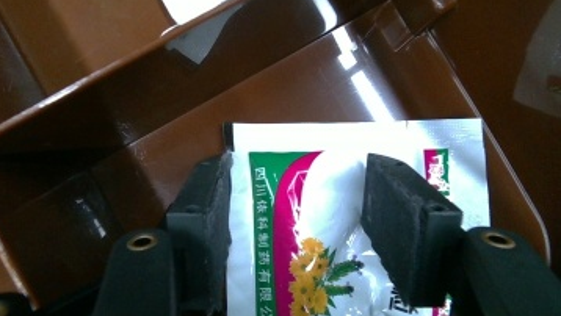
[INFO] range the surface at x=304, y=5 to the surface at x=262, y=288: 80 mm
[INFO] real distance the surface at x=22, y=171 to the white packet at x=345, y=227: 82 mm
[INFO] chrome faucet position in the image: not in this picture
